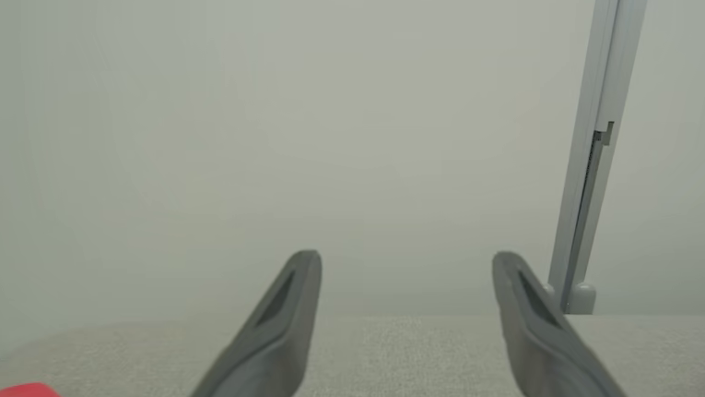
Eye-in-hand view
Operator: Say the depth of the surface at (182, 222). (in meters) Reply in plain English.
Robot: 0.711 m.
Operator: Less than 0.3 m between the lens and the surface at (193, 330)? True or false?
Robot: false
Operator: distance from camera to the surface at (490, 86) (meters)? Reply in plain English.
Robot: The camera is 0.595 m from the surface at (490, 86).
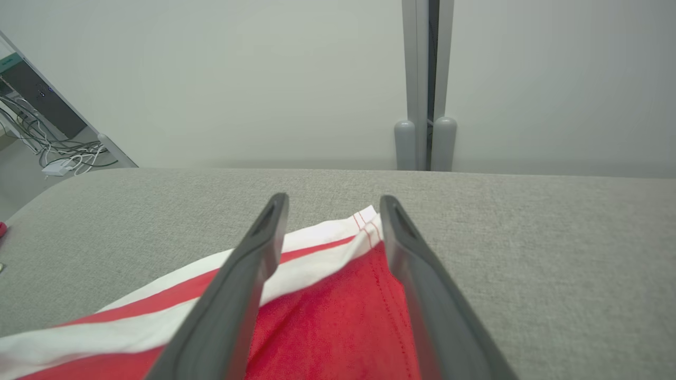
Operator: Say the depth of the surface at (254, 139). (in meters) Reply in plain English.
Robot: 0.635 m.
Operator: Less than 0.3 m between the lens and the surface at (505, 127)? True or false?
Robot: false
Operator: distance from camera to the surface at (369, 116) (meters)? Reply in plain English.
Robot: The camera is 0.490 m from the surface at (369, 116).
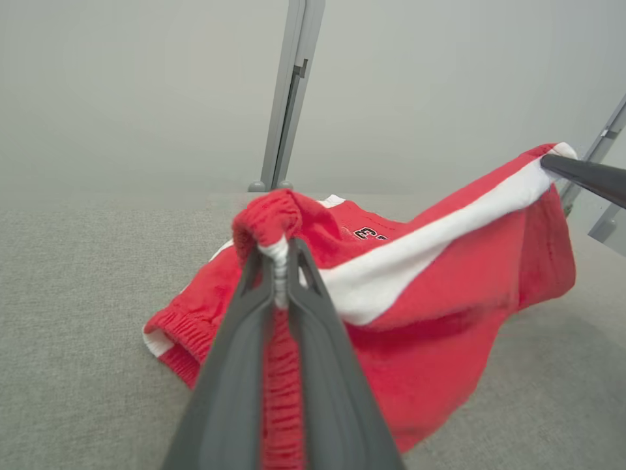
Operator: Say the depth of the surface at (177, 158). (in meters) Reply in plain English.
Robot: 0.611 m.
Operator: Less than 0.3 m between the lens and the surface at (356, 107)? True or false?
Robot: false
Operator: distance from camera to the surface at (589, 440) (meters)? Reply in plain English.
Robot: The camera is 0.225 m from the surface at (589, 440).
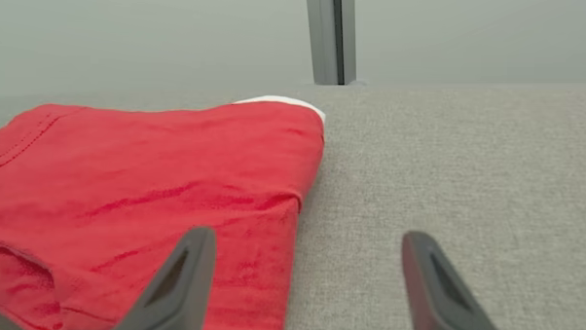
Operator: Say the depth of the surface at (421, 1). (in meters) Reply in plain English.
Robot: 0.640 m.
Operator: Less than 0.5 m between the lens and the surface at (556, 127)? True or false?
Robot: true
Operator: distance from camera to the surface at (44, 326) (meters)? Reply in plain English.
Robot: The camera is 0.167 m from the surface at (44, 326).
